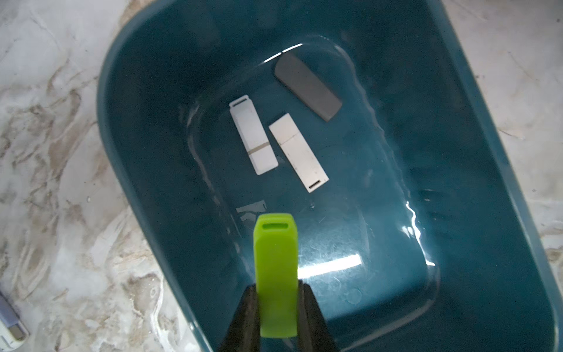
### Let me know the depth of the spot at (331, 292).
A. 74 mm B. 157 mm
B

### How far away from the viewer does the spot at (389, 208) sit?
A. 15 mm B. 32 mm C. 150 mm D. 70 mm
C

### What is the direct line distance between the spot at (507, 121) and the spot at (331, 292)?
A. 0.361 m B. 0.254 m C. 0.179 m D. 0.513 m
C

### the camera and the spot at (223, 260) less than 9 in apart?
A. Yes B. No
A

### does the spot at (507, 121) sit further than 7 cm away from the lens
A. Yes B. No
A

